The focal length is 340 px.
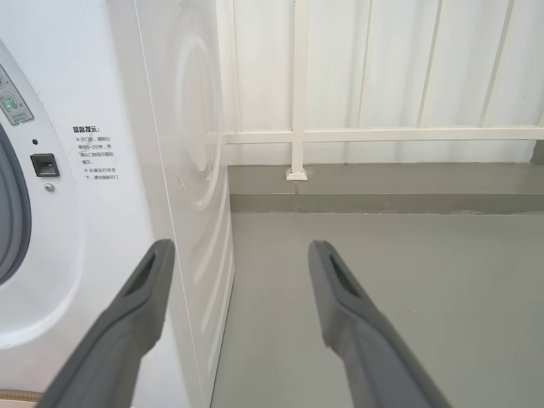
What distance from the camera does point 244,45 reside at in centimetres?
120.5

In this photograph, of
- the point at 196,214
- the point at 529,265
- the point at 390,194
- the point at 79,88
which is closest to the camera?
the point at 79,88

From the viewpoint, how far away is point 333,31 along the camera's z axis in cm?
117.8

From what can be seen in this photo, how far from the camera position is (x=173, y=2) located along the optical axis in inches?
14.13

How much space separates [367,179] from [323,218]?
24.2cm

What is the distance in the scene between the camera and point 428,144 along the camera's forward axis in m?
1.357

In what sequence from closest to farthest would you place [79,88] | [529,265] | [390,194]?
1. [79,88]
2. [529,265]
3. [390,194]

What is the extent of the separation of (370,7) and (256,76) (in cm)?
41.0

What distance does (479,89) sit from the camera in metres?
1.237

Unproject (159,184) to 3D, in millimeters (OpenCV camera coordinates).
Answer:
(-108, -19, 316)

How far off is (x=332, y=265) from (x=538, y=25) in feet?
4.802

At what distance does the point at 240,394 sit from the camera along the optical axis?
0.580 meters

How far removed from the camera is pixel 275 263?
93.2cm

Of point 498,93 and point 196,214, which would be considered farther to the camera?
point 498,93

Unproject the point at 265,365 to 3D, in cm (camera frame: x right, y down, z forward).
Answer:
(-1.4, 31.1, 63.8)

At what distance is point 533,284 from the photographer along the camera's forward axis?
2.799 ft

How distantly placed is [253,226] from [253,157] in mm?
365

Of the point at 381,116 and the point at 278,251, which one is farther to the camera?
the point at 381,116

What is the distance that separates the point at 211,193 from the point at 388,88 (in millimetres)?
923

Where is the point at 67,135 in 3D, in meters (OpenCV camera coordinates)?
(-0.164, -0.056, 0.257)

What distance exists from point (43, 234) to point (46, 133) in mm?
113

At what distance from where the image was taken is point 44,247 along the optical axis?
333 mm

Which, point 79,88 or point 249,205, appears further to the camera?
point 249,205
